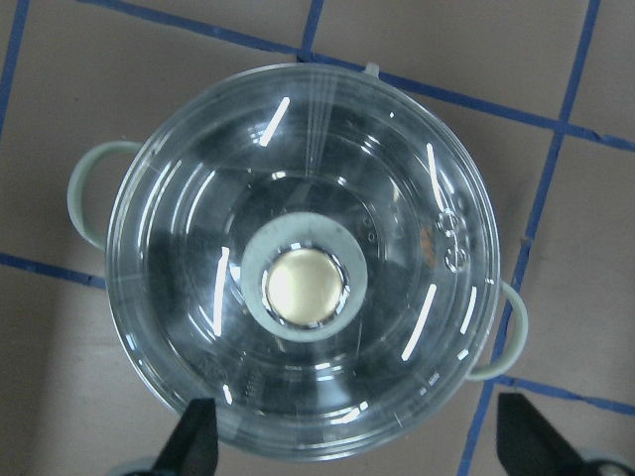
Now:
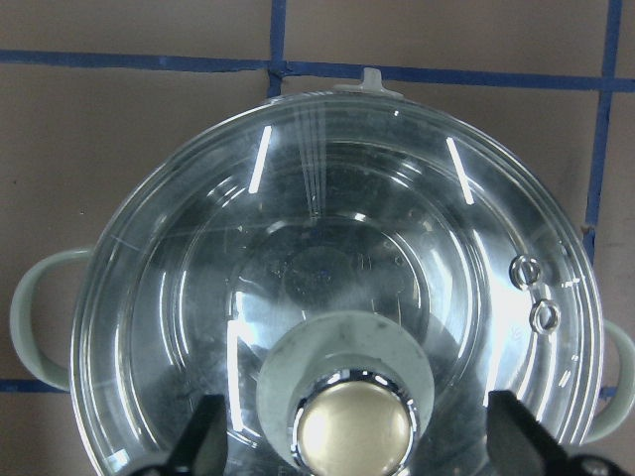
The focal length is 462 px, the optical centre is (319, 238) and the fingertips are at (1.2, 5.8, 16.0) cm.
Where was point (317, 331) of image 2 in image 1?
[294, 224]
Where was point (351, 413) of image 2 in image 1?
[305, 269]
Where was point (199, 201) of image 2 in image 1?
[225, 134]
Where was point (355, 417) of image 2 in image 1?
[307, 273]
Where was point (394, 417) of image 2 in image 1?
[334, 281]
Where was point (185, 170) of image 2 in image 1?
[222, 99]
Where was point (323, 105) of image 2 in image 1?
[336, 76]
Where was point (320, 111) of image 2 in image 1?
[333, 79]
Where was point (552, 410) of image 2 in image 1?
[453, 329]
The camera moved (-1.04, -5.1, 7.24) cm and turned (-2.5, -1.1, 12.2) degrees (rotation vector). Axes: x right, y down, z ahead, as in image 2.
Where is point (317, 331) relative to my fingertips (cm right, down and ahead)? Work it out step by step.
Match in image 1: (294, 224)
Lens distortion: small
Corrected for the turn = (294, 224) rotated by (2.5, 1.1, -12.2) degrees = (298, 209)
Parallax in y = 209 - 331 = -122 px
Pixels from centre = 209 - 238 = -29 px
Depth = (focal length × move down - pixels from centre × move ahead) / parallax = (462 × (-5.1) - (-29) × 7.24) / (-122) = (-2356.2 - (-209.96)) / (-122) = -2146.24 / (-122) = 17.6 cm
Right of the camera = (x - centre x) × depth / focal length = (317 - 319) × 17.6 / 462 = -0.1 cm
Down from the camera = (y - centre y) × depth / focal length = (331 - 238) × 17.6 / 462 = 3.5 cm
From the fingertips = (right, down, depth) - fingertips = (-0.1, 3.5, 17.6) - (1.2, 5.8, 16.0) = (-1.3, -2.3, 1.6) cm
Between the fingers? no
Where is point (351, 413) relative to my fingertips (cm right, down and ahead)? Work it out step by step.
Match in image 1: (305, 269)
Lens distortion: small
Corrected for the turn = (305, 269) rotated by (2.5, 1.1, -12.2) degrees = (319, 250)
Parallax in y = 250 - 413 = -163 px
Pixels from centre = 250 - 238 = 12 px
Depth = (focal length × move down - pixels from centre × move ahead) / parallax = (462 × (-5.1) - 12 × 7.24) / (-163) = (-2356.2 - 86.88) / (-163) = -2443.08 / (-163) = 15.0 cm
Right of the camera = (x - centre x) × depth / focal length = (351 - 319) × 15.0 / 462 = 1.0 cm
Down from the camera = (y - centre y) × depth / focal length = (413 - 238) × 15.0 / 462 = 5.7 cm
From the fingertips = (right, down, depth) - fingertips = (1.0, 5.7, 15.0) - (1.2, 5.8, 16.0) = (-0.2, -0.1, -1.0) cm
Between the fingers? yes
